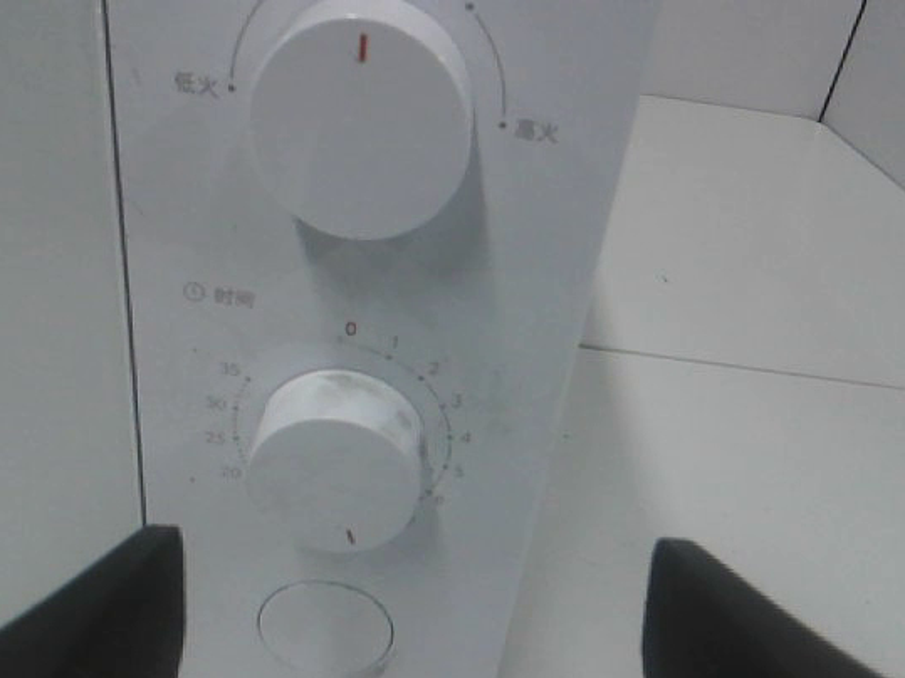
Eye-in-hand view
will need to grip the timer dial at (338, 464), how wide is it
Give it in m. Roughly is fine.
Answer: Around 0.04 meters
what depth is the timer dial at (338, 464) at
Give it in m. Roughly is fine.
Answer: Around 0.17 meters
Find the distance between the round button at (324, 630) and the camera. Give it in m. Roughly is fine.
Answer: Around 0.22 meters
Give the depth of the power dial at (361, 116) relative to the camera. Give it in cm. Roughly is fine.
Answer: Around 14 centimeters
